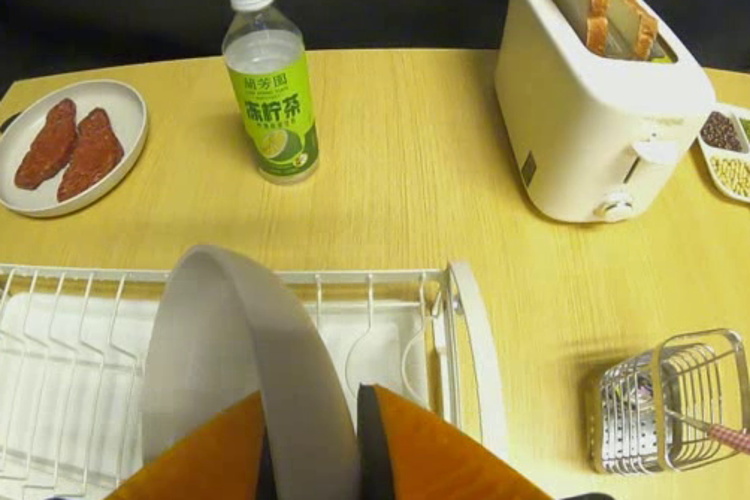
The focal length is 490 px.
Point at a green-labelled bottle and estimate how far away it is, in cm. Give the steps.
Position in the image: (268, 79)
Endpoints: (232, 86), (308, 70)
Size in pixels = √((308 − 232)² + (86 − 70)²) = 78 px
Actual size ≈ 5.9 cm
Depth = focal length × actual size / size in pixels = 490 × 5.9 / 78 = 37.1 cm
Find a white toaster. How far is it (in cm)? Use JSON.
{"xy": [601, 109], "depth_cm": 28.7}
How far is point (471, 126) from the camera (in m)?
0.492
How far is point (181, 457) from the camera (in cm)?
9.8
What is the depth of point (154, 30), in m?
0.589
